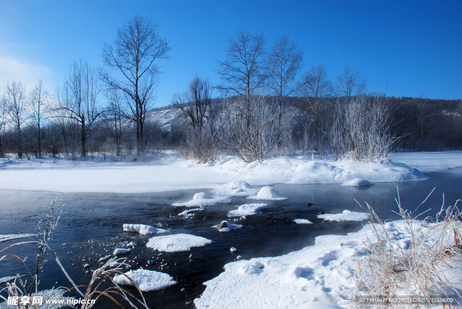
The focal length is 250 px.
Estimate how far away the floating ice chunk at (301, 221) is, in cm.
461.3
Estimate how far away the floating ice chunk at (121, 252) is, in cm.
325.8
